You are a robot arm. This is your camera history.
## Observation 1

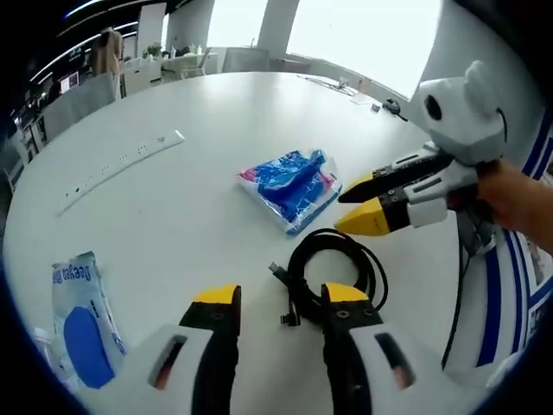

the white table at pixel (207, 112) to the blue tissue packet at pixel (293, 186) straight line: 31.7 centimetres.
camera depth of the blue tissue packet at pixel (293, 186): 22.6 centimetres.
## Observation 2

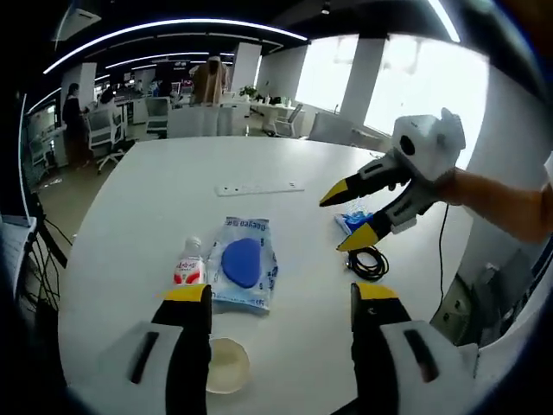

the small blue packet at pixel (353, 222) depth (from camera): 47.3 centimetres.
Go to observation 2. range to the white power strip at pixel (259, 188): 57.9 centimetres.
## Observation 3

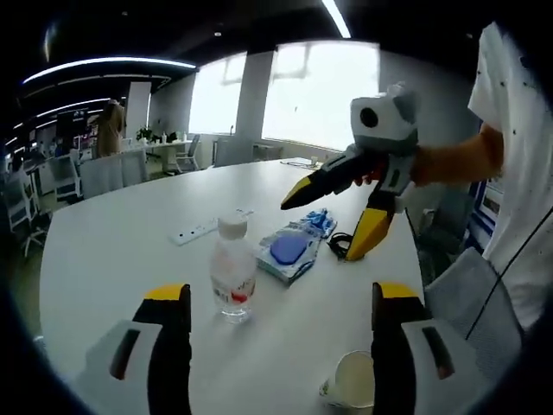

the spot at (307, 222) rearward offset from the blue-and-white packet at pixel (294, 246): 9.3 centimetres.
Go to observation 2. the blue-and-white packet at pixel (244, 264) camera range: 32.9 centimetres.
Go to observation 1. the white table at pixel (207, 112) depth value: 37.5 centimetres.
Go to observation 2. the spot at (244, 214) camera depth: 46.4 centimetres.
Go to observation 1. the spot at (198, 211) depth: 19.9 centimetres.
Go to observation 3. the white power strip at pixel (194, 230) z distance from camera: 45.0 centimetres.
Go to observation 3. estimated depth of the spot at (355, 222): 64.1 centimetres.
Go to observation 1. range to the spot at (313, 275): 17.8 centimetres.
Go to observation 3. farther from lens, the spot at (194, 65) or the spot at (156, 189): The spot at (194, 65).
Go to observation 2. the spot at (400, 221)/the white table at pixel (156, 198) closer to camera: The spot at (400, 221).
